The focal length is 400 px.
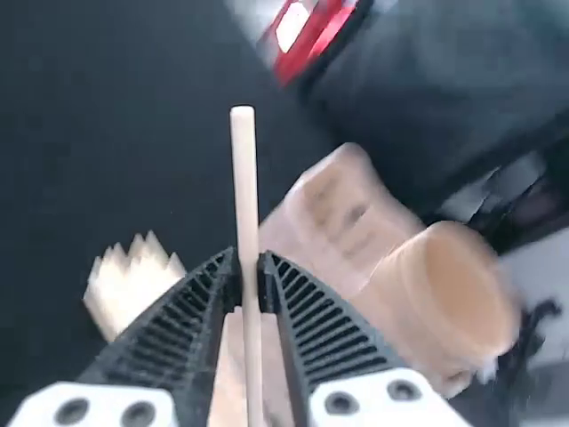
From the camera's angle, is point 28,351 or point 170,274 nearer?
point 28,351

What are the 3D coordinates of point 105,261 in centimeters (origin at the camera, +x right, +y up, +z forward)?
(-14.5, -4.4, 33.6)

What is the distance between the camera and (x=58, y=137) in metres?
0.37

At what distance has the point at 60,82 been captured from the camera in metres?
0.41

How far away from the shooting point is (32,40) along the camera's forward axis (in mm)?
412

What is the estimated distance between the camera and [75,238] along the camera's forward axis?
0.33 m

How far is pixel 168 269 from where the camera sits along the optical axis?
0.36m

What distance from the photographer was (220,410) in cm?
31.3

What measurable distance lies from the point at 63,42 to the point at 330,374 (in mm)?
471

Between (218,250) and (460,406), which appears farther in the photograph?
(460,406)

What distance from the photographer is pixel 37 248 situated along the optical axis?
0.32m

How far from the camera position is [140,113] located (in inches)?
17.08

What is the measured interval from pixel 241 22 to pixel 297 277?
0.59m

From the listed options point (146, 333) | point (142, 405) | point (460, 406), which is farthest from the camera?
point (460, 406)

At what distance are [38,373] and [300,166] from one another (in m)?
0.35

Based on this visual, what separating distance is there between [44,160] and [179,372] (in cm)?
33.7

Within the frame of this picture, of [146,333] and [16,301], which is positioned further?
[16,301]

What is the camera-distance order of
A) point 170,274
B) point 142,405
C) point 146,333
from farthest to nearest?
1. point 170,274
2. point 146,333
3. point 142,405

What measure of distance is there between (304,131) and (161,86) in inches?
7.76

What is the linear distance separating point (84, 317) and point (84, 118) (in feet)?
0.65

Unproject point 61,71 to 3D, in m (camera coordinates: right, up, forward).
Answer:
(-0.222, 0.139, 0.412)

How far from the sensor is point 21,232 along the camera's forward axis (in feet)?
1.04

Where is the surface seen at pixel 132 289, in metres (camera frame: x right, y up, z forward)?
(-0.121, -0.066, 0.331)
